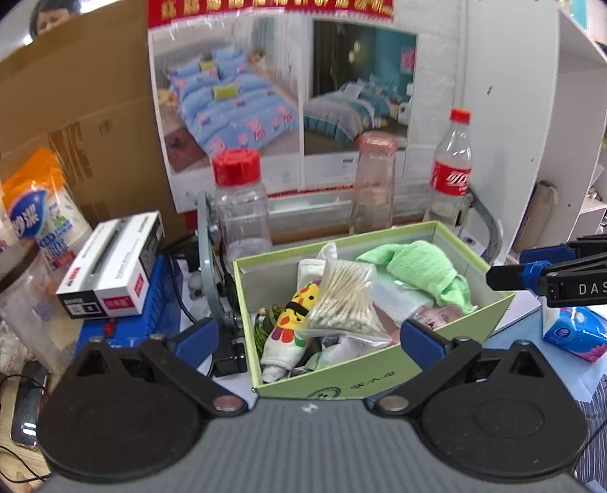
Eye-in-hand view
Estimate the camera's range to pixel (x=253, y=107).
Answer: Maybe 0.343 m.
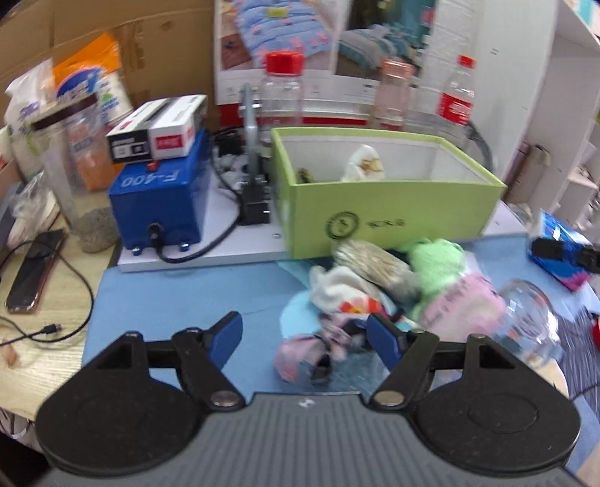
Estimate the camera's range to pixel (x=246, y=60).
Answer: Maybe 0.370 m.
